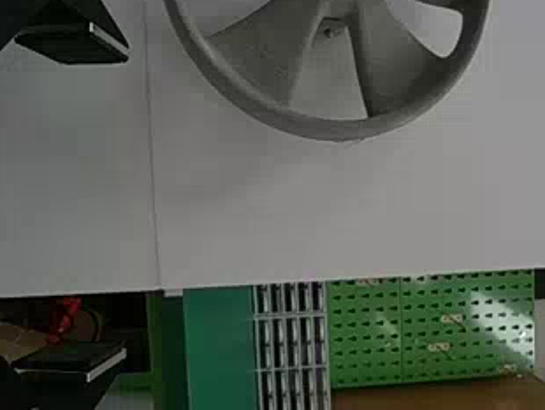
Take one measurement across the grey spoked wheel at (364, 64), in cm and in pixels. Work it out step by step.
True size ≈ 23.2 cm
Opposite edges: (197, 64), (466, 64)
Size in the image = 466 - 197 = 269 px
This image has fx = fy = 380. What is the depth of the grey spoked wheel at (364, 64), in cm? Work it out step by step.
Depth = focal length * true size / size in the image = 380 * 23.2 / 269 = 32.8 cm
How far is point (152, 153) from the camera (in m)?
0.41
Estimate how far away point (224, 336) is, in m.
0.68
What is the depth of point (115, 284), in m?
0.42
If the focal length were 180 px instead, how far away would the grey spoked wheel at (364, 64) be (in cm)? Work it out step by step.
Depth = focal length * true size / size in the image = 180 * 23.2 / 269 = 15.5 cm
